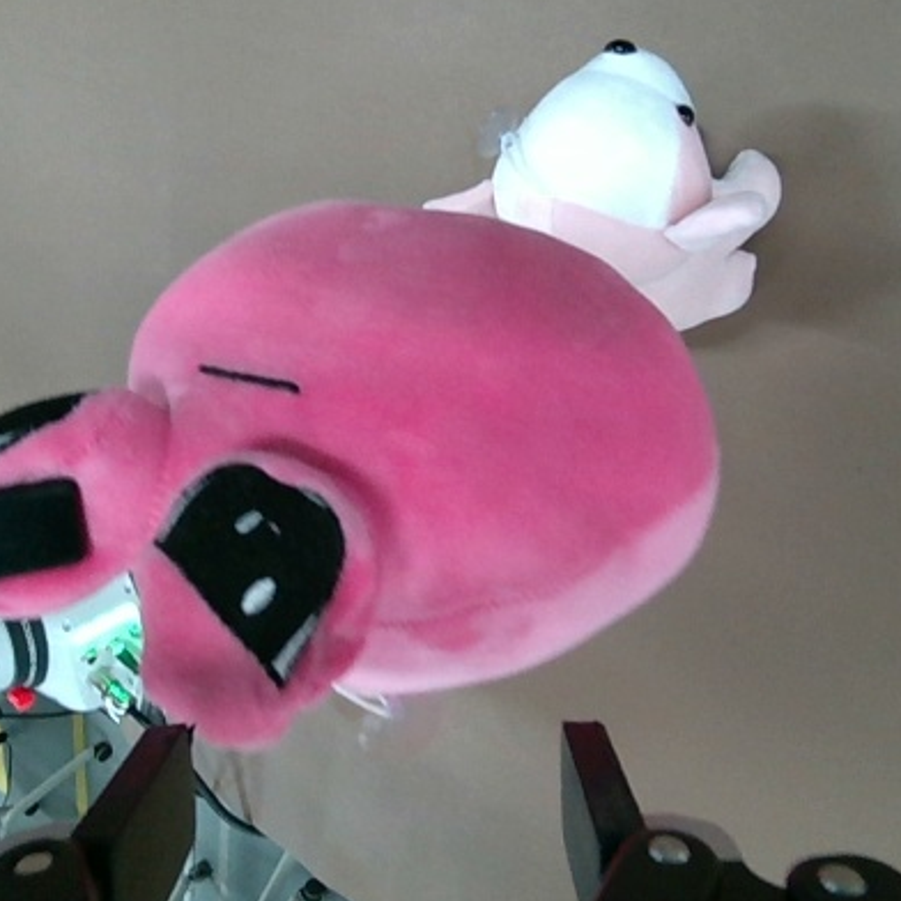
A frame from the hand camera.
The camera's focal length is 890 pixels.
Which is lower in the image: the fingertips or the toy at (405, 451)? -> the fingertips
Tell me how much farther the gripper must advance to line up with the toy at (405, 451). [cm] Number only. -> 3.9
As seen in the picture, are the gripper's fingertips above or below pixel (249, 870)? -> above
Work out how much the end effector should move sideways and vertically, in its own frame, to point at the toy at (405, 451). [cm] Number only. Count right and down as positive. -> [0.5, -5.2]
